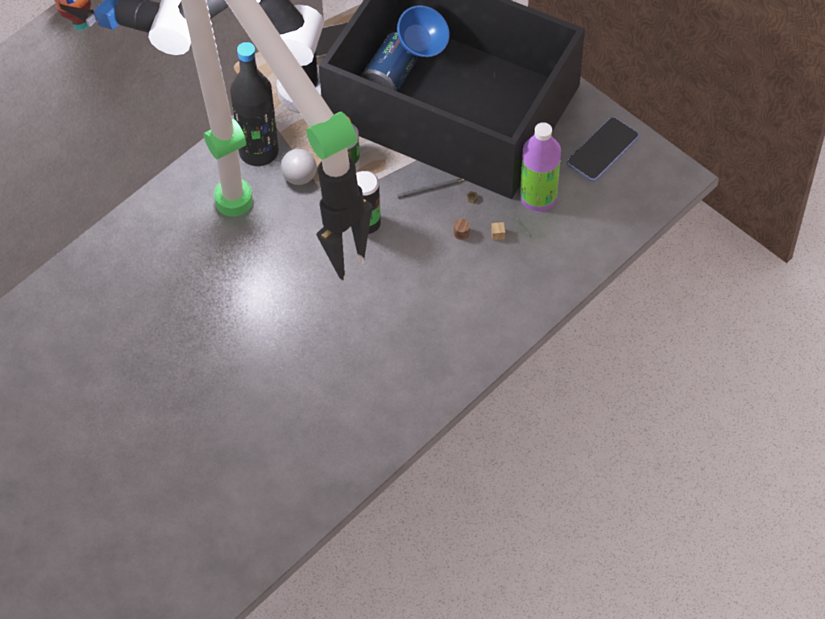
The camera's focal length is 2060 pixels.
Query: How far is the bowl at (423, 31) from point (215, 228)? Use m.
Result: 0.56
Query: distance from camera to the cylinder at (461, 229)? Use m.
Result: 3.77
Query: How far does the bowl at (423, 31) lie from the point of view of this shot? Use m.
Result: 3.95
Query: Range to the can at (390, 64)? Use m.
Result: 3.91
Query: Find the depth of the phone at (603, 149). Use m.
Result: 3.88
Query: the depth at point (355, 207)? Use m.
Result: 3.21
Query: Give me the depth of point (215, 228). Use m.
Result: 3.81
